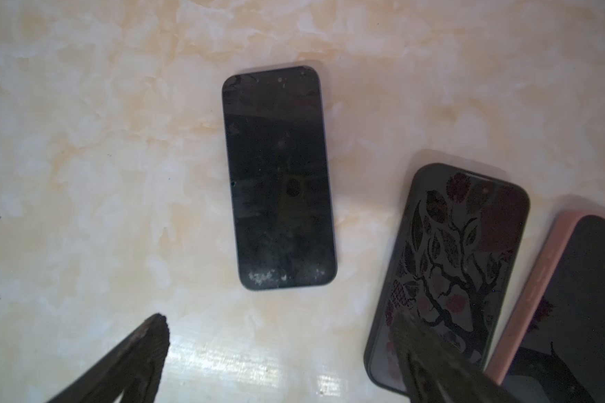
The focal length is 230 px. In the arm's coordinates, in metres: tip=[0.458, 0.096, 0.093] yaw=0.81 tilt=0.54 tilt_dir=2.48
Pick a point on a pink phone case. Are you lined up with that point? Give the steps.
Pink phone case: pixel (528, 310)
Where the gripper would land: (282, 275)
Offset right in the image ≈ 0.166 m
Offset up in the image ≈ -0.020 m
Image right, in the arm's axes = (cos(yaw), sin(yaw)) = (cos(0.81), sin(0.81)) = (0.689, 0.724)
Image up, in the arm's axes = (-sin(yaw), cos(yaw)) = (-0.724, 0.689)
Move = offset right × image right + offset up × image up = 0.166 × (0.689, 0.724) + (-0.020) × (-0.724, 0.689) = (0.129, 0.106) m
Target = tip + move = (0.458, 0.096) + (0.129, 0.106) = (0.587, 0.202) m
Distance to move = √(0.129² + 0.106²) = 0.167 m
Lined up (within 0.02 m)? 0.167 ≥ 0.02, so no
